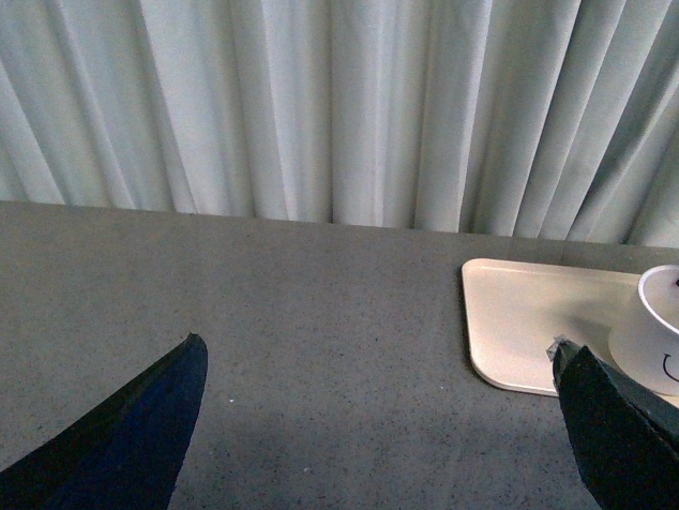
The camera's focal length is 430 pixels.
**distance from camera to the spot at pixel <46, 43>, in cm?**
58.9 cm

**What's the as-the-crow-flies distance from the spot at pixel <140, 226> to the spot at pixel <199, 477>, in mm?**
475 mm

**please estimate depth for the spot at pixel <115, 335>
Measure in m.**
0.452 m

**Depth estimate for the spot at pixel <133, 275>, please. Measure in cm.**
55.6 cm

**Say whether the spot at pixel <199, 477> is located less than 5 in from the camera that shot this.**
no

